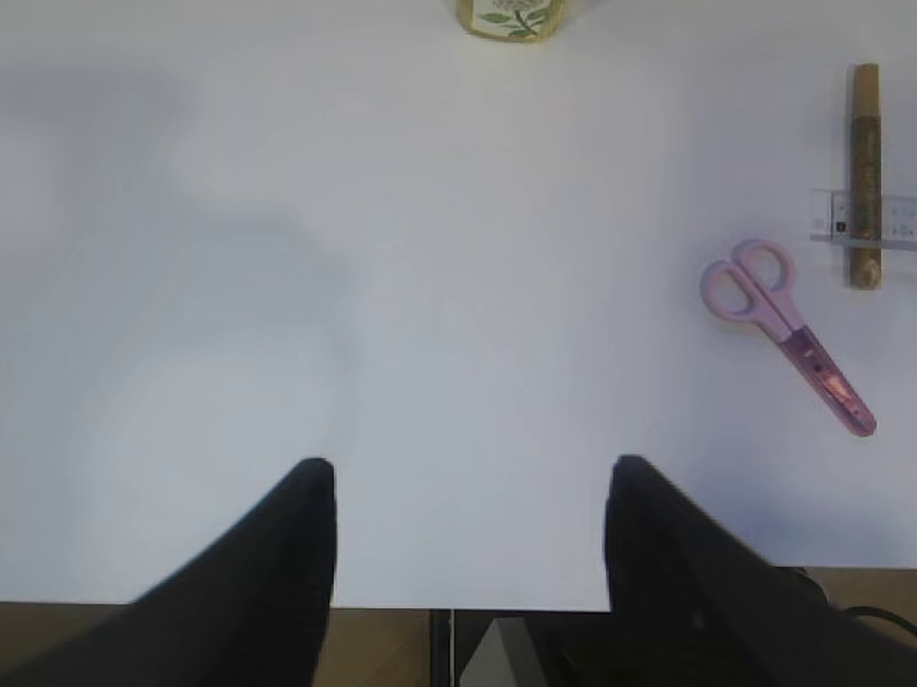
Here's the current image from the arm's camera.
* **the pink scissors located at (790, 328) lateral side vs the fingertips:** right
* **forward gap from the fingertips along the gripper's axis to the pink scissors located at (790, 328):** 26.6 cm
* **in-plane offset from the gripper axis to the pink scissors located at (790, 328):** right 18.0 cm, down 7.2 cm
